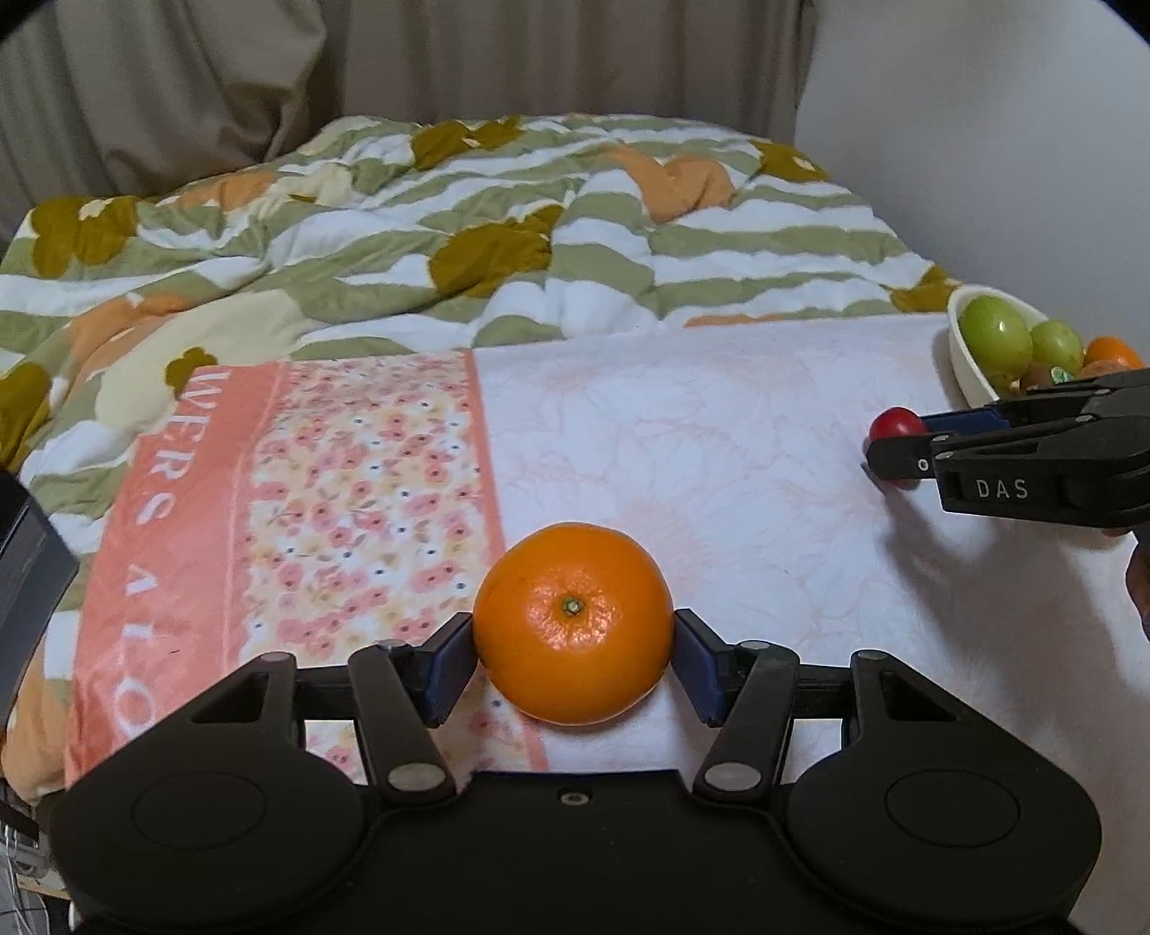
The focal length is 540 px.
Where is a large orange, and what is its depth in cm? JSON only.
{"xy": [573, 611], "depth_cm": 13.3}
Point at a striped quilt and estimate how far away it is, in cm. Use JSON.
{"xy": [385, 238], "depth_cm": 61.3}
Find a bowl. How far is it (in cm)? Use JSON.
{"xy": [976, 388], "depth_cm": 23.1}
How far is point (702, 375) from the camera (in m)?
0.254
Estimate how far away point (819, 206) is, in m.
0.746
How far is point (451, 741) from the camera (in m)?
0.159
